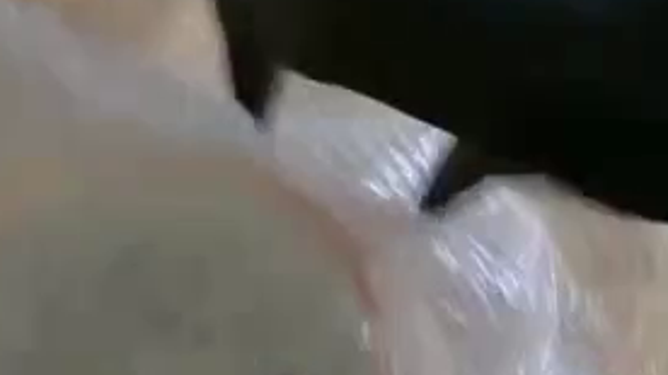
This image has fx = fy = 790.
less depth (the point at (347, 303) vs the point at (139, 39)) - the point at (347, 303)
the point at (243, 100) camera depth - 20.8 cm
the point at (347, 303) to the point at (526, 313) dist - 6.0 cm
sensor-to-point at (538, 301) distance - 25.7 cm
the point at (538, 301) to the point at (243, 100) straight line - 12.0 cm
distance from camera to the point at (461, 15) - 10.3 cm
